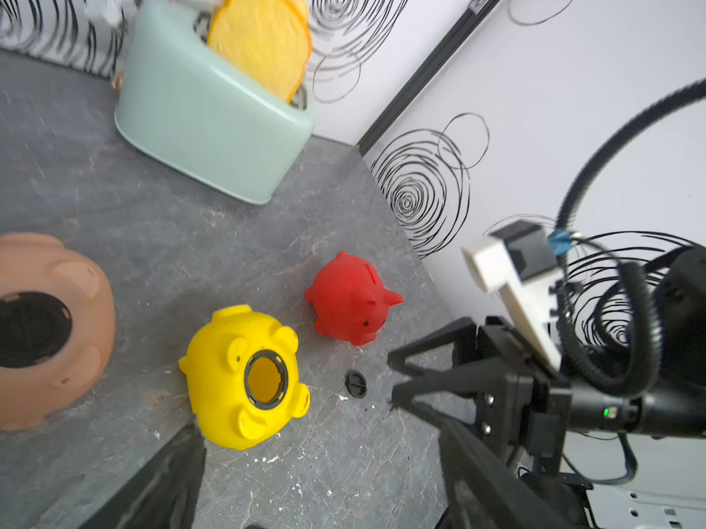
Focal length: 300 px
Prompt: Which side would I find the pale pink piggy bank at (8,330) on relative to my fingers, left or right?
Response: left

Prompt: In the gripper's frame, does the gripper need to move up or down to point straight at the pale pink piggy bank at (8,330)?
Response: down

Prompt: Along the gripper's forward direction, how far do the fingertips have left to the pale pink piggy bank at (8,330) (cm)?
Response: around 8.3 centimeters

